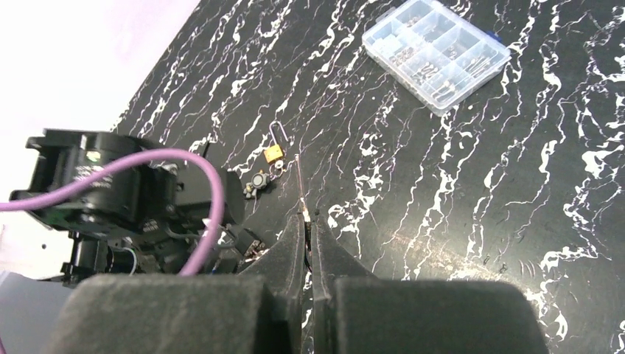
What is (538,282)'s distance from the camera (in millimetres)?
392

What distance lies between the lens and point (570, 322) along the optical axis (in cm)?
36.9

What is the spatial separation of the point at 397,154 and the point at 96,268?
0.485m

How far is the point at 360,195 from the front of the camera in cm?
49.8

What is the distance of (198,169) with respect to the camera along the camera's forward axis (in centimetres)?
29.2

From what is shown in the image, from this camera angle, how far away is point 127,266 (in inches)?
21.25

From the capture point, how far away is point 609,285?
0.372 metres

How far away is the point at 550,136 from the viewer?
0.448m

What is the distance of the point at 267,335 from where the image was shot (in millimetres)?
45

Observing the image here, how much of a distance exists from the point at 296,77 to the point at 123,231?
0.450 m

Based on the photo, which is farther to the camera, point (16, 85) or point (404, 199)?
point (16, 85)

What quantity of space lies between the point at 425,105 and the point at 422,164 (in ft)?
0.335

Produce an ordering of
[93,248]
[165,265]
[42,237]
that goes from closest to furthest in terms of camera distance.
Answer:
[165,265] → [42,237] → [93,248]

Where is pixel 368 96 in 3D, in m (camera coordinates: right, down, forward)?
(0.097, -0.145, 0.557)

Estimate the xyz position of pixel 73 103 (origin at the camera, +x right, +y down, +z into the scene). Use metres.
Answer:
(-0.517, -0.165, 0.682)

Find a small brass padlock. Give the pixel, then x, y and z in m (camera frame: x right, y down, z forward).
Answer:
(274,154), at (-0.067, -0.045, 0.559)

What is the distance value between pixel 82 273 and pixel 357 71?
542mm
